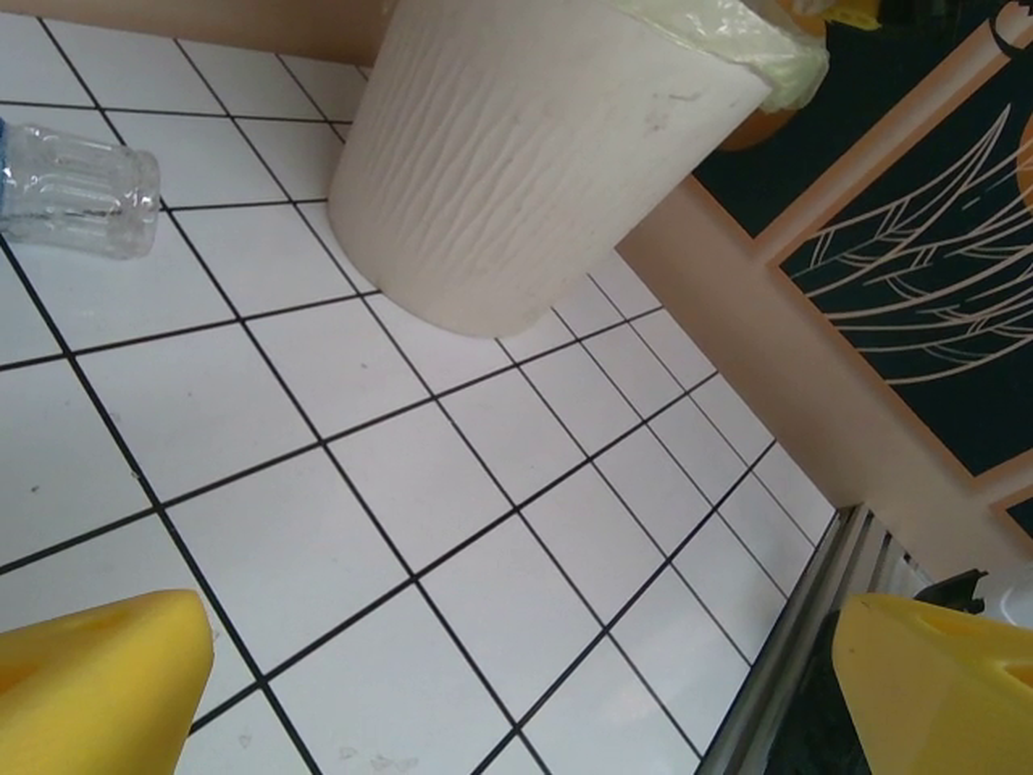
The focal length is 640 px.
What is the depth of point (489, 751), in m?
0.336
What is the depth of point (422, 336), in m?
0.499
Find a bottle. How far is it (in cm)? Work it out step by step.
Position in the image: (73, 192)
Opposite edges: (66, 246), (84, 139)
Size in the image = sqrt((84 - 66)^2 + (246 - 139)^2) = 109 px
Physical size: about 6.1 cm
Distance = focal length * physical size / size in the image = 640 * 6.1 / 109 = 35.8 cm
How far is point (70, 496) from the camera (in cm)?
29.8
